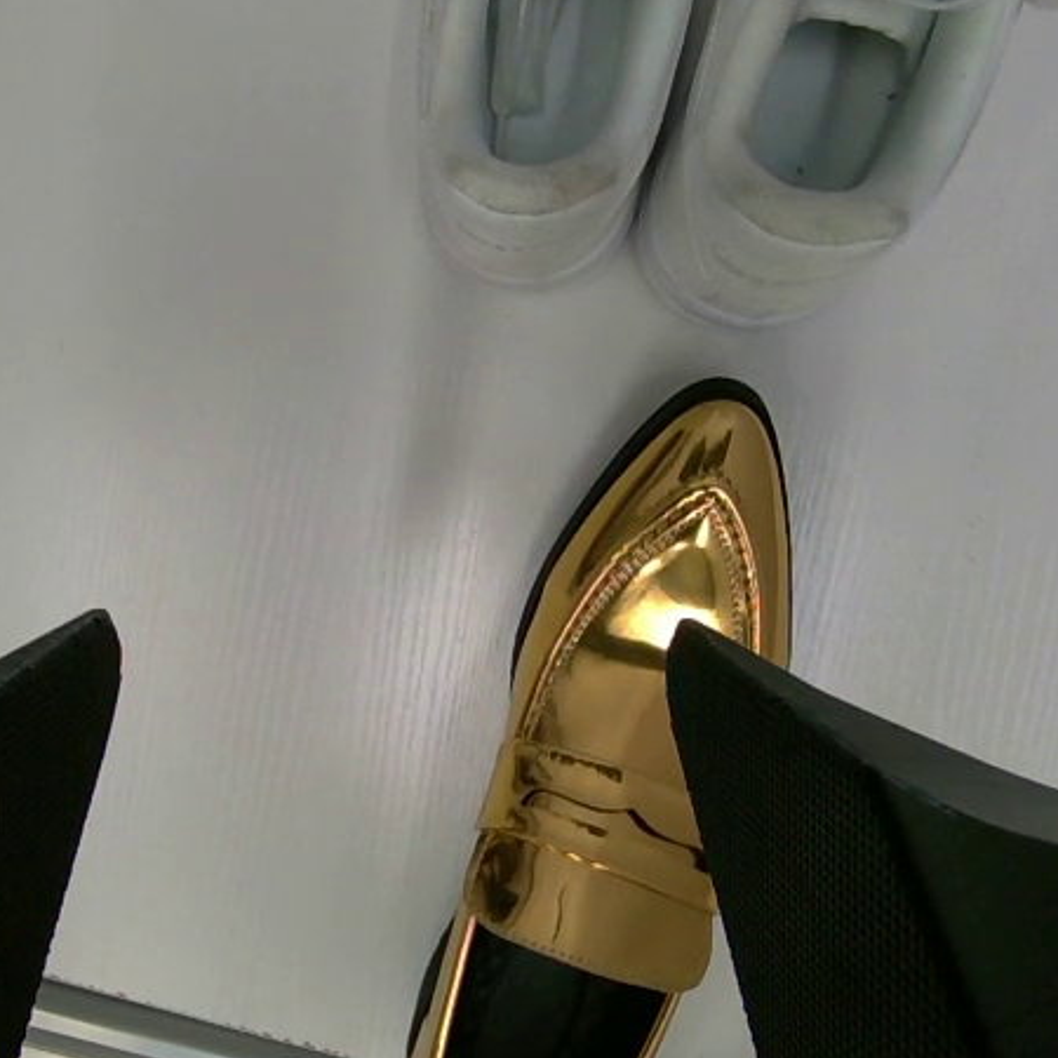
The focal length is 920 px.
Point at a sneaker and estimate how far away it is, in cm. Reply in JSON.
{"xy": [849, 67], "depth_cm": 28.2}
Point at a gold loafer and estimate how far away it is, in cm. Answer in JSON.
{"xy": [567, 960], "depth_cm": 26.1}
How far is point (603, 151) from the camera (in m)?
0.232
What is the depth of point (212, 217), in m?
0.348
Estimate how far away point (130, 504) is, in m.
0.367
